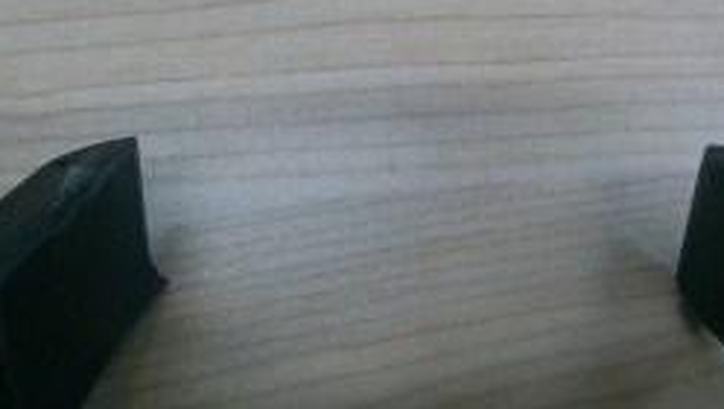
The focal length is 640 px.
Judging by eye, point (223, 124) is 4.4 in from the camera.
Comparing how far point (541, 319) and point (459, 7) are from the camera, the nearer is point (541, 319).
In camera coordinates, point (503, 89) has a depth of 4.5 in.
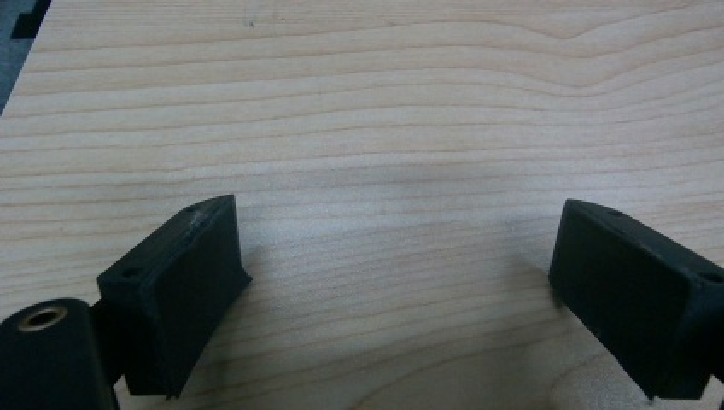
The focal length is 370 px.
Judging by eye, point (687, 23) is 5.8 in from the camera.
Comparing how far point (292, 21) and point (680, 219) are from the camera, the nearer is point (680, 219).
In camera coordinates, point (588, 385) has a depth of 3.5 in.
